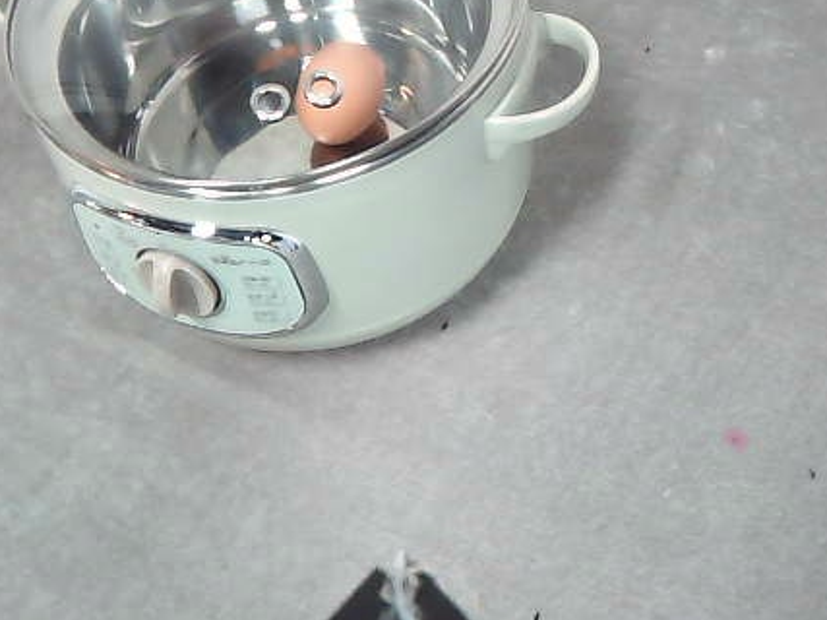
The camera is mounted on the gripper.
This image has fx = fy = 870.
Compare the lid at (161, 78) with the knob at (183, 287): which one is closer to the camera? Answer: knob
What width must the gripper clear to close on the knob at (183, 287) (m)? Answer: 0.033
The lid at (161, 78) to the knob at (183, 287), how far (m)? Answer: 0.150
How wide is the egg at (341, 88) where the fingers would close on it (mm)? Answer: 40
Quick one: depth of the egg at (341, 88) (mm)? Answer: 412
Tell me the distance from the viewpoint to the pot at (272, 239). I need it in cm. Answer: 36.6
